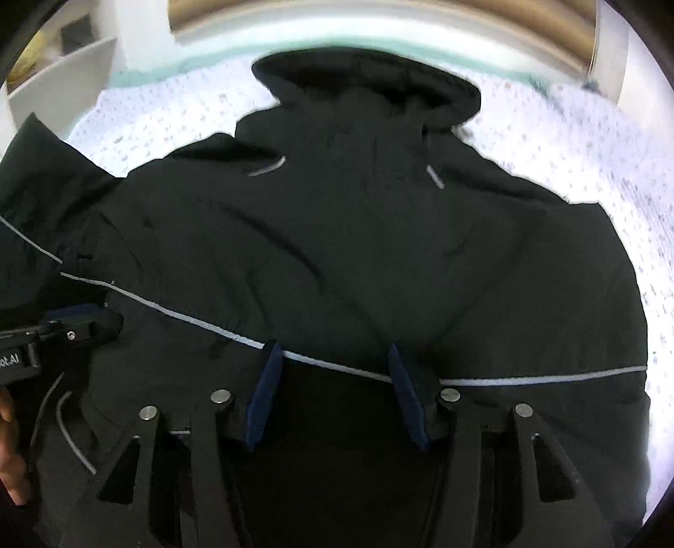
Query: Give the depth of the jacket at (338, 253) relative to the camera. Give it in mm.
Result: 141mm
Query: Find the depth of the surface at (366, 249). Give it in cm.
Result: 14.3cm
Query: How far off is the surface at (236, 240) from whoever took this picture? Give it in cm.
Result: 15.0cm
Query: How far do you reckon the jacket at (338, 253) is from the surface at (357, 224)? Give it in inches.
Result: 0.9in
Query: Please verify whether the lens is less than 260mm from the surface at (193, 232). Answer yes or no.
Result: Yes
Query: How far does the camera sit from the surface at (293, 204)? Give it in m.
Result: 0.157m
